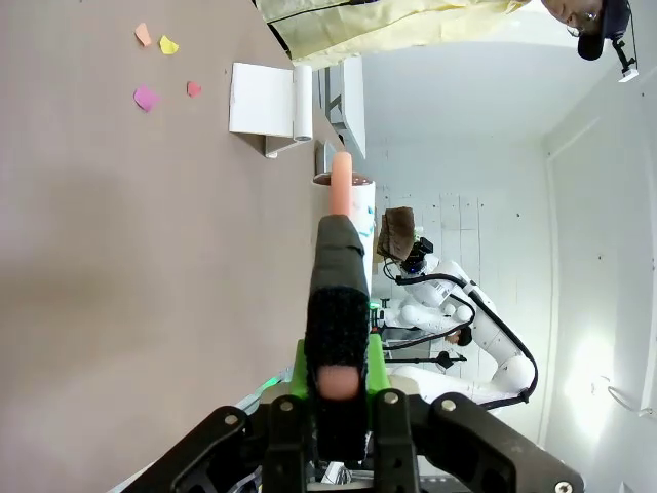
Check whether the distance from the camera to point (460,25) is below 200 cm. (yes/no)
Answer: yes
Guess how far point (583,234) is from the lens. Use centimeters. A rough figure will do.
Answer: 300 cm
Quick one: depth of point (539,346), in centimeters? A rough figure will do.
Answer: 370 cm
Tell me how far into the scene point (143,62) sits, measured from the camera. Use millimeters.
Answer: 267 mm
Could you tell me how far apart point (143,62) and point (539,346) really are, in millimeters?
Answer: 4373 mm
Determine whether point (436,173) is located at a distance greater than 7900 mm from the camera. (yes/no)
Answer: no
